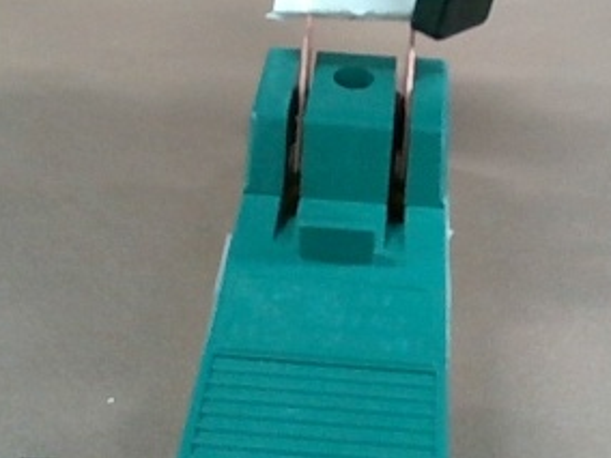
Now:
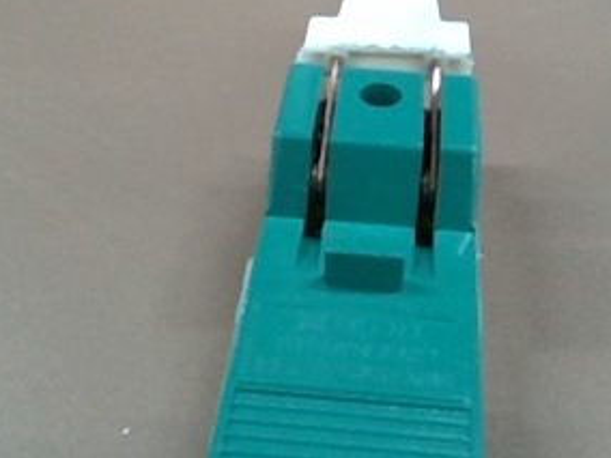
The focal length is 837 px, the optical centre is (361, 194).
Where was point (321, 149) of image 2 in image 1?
[297, 130]
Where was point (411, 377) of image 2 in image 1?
[381, 343]
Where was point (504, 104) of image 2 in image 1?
[479, 90]
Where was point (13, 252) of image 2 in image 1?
[1, 232]
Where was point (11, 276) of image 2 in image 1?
[0, 255]
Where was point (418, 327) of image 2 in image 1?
[388, 297]
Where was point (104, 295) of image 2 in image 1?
[89, 273]
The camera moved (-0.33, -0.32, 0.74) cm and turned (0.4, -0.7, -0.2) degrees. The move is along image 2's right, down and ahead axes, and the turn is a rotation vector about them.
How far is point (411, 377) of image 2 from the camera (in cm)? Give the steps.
Match in image 1: (381, 343)
Lens distortion: small
Corrected for the turn = (381, 343) rotated by (-0.4, 0.7, 0.2) degrees = (391, 349)
Shift in y = 349 − 377 = -28 px
Pixels from centre = 349 − 194 = 155 px
Depth = (focal length × move down − pixels from centre × move ahead) / shift = (837 × (-0.32) − 155 × 0.74) / (-28) = (-267.84 − 114.7) / (-28) = -382.54 / (-28) = 13.7 cm
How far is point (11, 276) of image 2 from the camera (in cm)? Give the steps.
Match in image 1: (0, 255)
Lens distortion: small
Corrected for the turn = (0, 255) rotated by (-0.4, 0.7, 0.2) degrees = (12, 259)
Shift in y = 259 − 276 = -17 px
Pixels from centre = 259 − 194 = 65 px
Depth = (focal length × move down − pixels from centre × move ahead) / shift = (837 × (-0.32) − 65 × 0.74) / (-17) = (-267.84 − 48.1) / (-17) = -315.94 / (-17) = 18.6 cm
